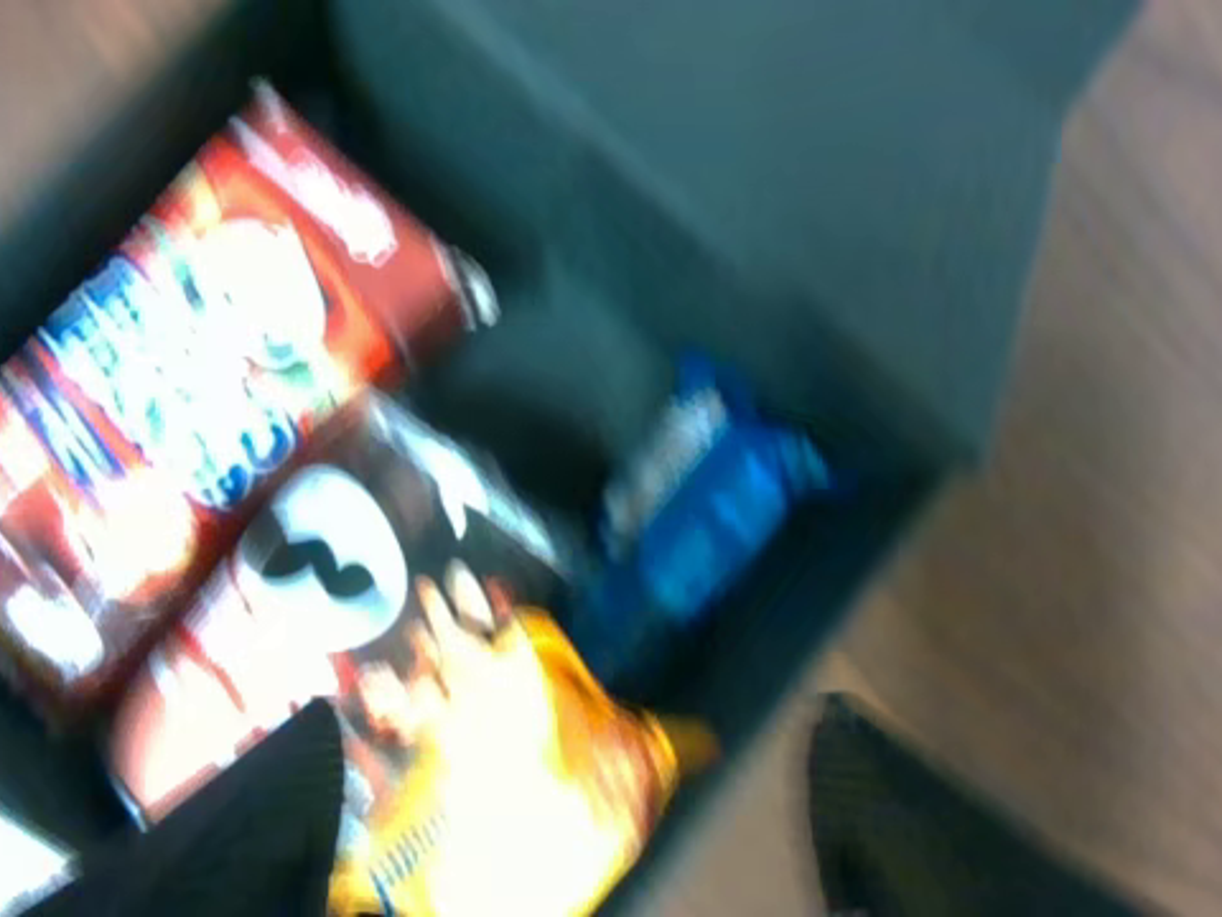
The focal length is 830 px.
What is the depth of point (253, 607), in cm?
18.1
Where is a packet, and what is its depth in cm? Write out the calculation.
Location: (276, 294)
Edges: (57, 311), (261, 499)
Size in pixels = sqrt((261 - 57)^2 + (499 - 311)^2) = 277 px
Actual size ≈ 6.2 cm
Distance from the camera = focal length * actual size / size in pixels = 830 * 6.2 / 277 = 18.6 cm
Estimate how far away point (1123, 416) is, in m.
0.31
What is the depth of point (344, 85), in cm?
21.7
